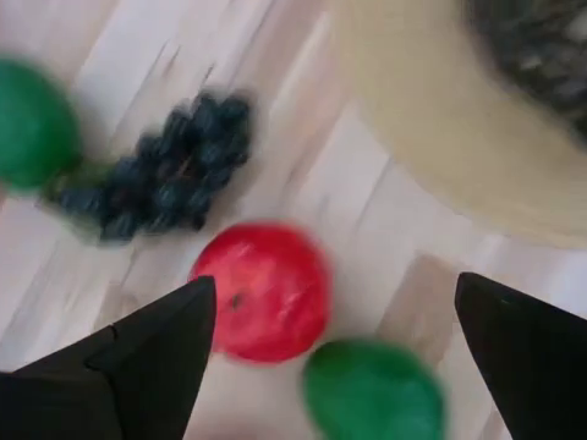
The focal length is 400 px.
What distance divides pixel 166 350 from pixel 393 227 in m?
0.21

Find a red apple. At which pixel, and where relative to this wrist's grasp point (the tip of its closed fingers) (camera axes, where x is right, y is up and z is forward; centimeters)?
[263, 291], offset (-2.7, -1.5, 8.7)

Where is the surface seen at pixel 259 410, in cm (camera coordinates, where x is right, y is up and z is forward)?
(-2.2, -12.6, 26.0)

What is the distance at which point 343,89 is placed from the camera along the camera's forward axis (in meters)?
0.28

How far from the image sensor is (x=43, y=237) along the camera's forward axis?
272 mm

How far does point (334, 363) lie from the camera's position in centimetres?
21.8

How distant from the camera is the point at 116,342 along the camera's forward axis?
6.8 cm

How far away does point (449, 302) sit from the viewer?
261mm

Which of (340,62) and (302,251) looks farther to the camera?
(340,62)

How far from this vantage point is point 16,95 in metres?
0.22

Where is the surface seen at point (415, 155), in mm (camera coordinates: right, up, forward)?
(83, 44, 269)

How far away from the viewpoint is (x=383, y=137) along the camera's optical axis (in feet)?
0.89

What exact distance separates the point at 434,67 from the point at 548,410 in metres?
0.25

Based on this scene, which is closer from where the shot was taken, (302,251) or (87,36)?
(302,251)

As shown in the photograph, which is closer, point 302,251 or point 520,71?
point 302,251

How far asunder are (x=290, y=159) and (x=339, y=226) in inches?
2.23

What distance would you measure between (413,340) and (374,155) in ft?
0.41

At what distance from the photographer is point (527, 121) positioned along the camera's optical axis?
0.879ft
